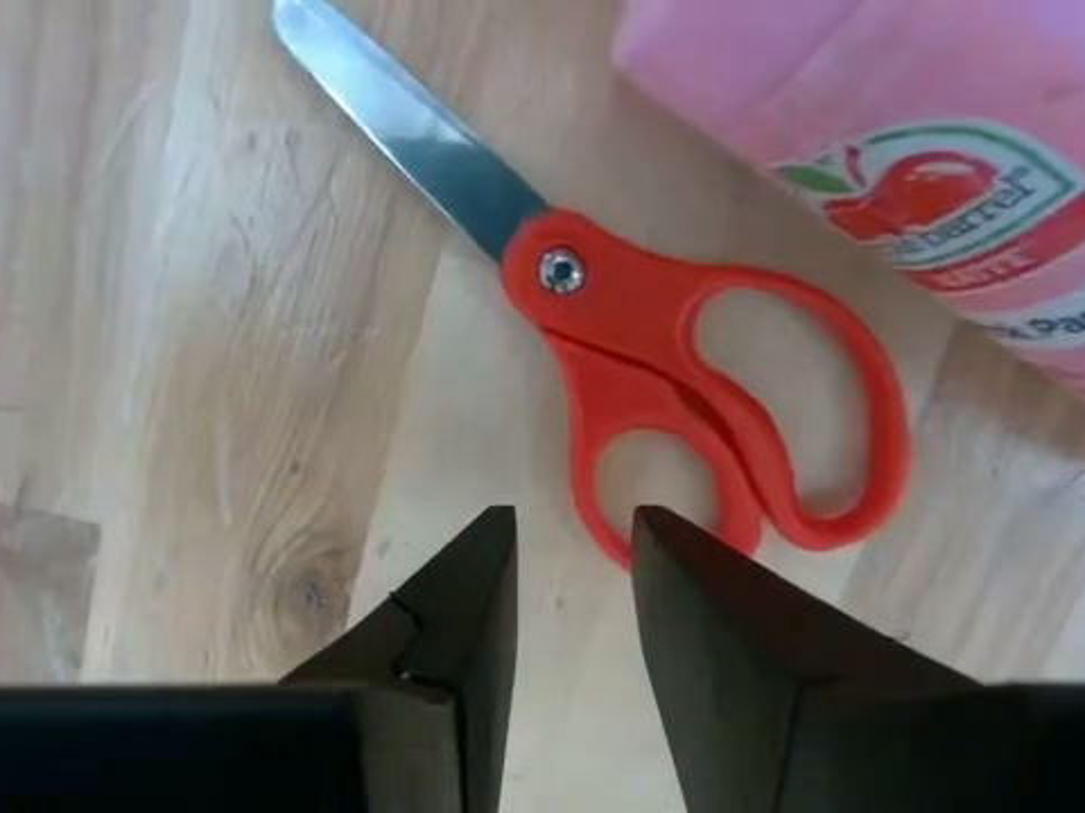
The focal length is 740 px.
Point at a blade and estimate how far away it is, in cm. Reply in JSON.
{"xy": [480, 193], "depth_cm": 11.3}
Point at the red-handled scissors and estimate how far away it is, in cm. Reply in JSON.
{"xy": [611, 296], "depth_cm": 11.7}
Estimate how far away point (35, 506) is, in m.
0.121
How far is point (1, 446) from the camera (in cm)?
11.8
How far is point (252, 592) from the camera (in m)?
0.127
